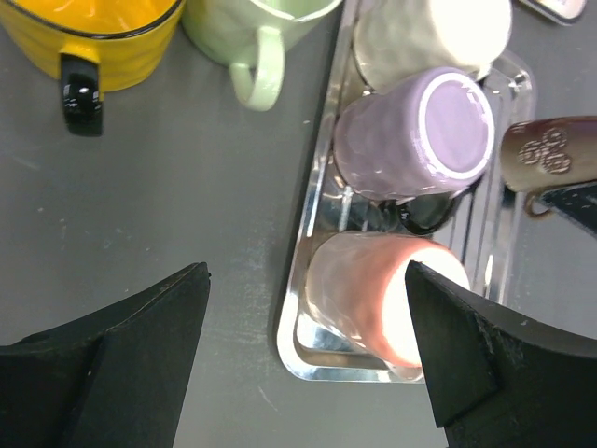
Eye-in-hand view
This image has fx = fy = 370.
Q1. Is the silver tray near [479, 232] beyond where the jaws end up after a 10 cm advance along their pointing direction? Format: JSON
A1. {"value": true}

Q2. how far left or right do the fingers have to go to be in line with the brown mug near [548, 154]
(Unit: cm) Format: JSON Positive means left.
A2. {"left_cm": -20.4}

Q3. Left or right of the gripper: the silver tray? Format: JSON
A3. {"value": "right"}

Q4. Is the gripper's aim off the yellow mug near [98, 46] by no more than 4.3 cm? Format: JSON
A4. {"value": false}

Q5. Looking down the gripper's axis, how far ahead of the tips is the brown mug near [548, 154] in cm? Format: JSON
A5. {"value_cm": 16.2}

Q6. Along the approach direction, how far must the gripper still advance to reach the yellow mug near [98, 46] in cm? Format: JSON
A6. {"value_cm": 7.5}

